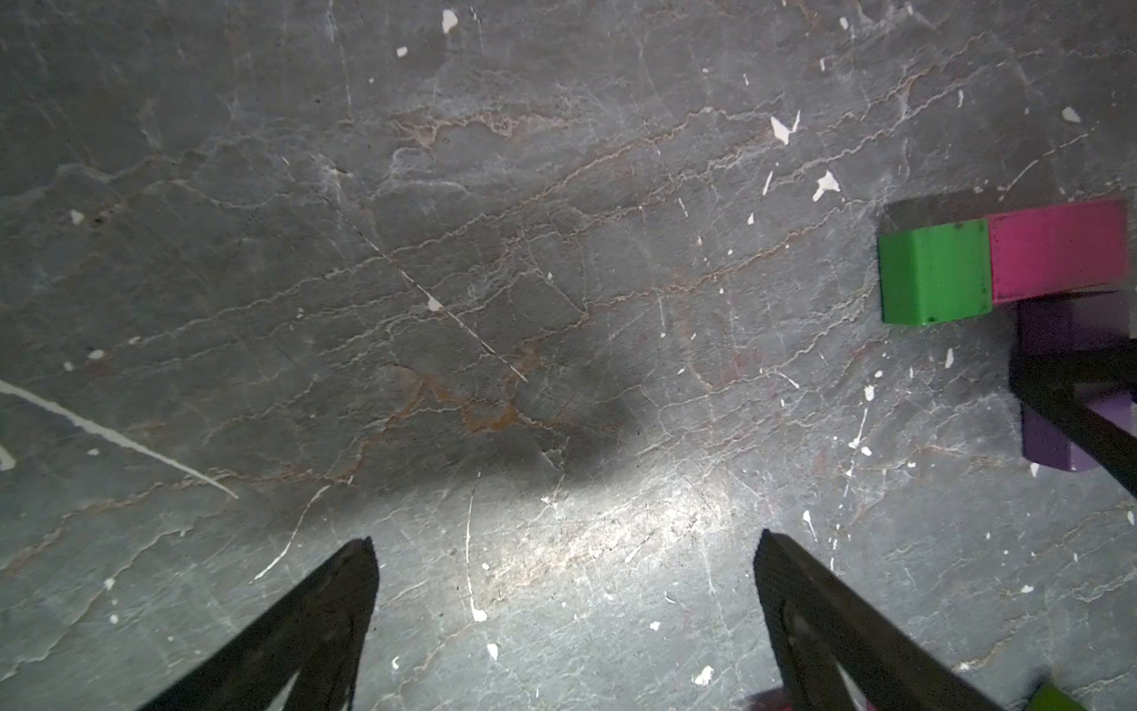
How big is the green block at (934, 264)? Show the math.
Physical span ≈ 3.0 cm
Edge pixels: (931, 227), (940, 322)
Apparent span = √((940 − 931)² + (322 − 227)²) = 95 px
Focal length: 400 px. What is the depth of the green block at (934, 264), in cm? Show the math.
Depth = focal length × physical span ÷ apparent span = 400 × 3.0 ÷ 95 = 12.6 cm
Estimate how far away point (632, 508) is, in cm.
13.5
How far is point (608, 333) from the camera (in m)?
0.131
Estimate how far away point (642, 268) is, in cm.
13.1
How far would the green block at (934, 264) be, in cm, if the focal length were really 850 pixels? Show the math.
Depth = focal length × physical span ÷ apparent span = 850 × 3.0 ÷ 95 = 26.8 cm
